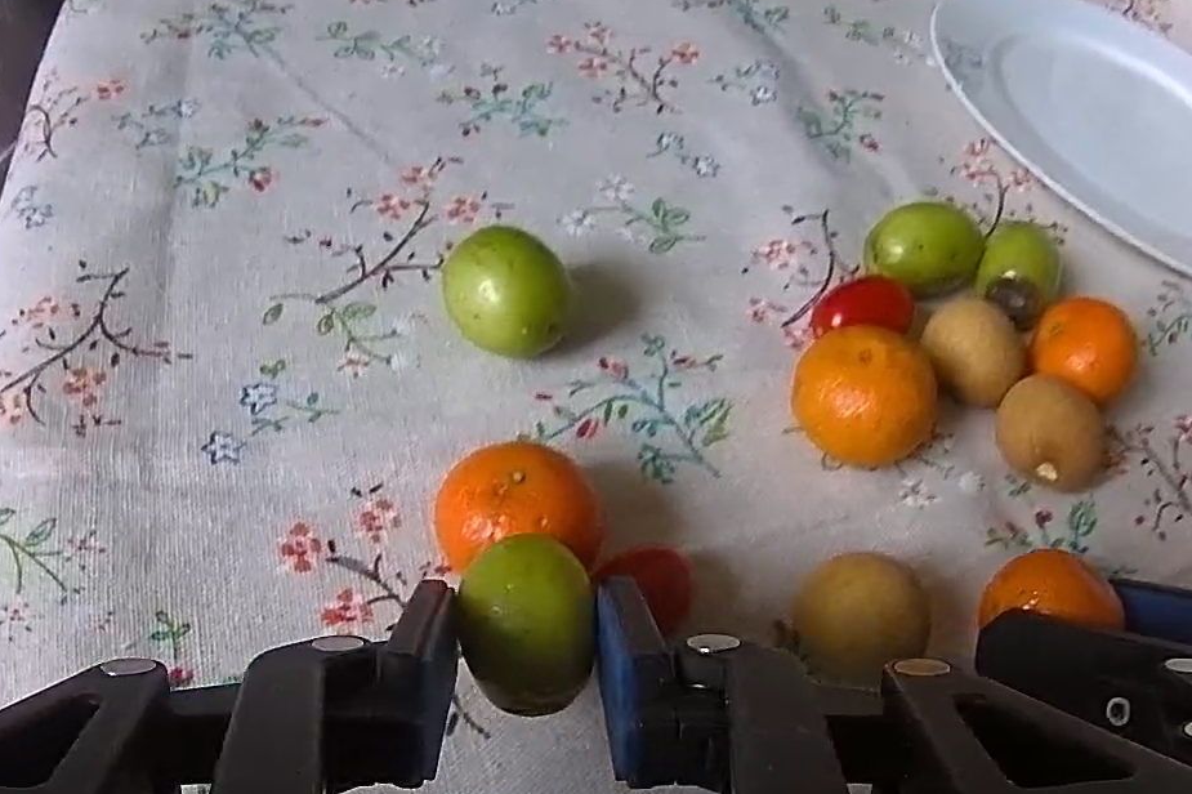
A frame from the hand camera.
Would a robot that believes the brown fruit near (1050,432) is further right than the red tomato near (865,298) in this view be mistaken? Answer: no
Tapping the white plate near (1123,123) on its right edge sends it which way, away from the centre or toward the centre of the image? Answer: toward the centre
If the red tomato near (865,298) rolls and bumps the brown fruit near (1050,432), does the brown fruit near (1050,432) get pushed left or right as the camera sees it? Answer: right
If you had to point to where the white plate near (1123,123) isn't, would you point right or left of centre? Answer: left
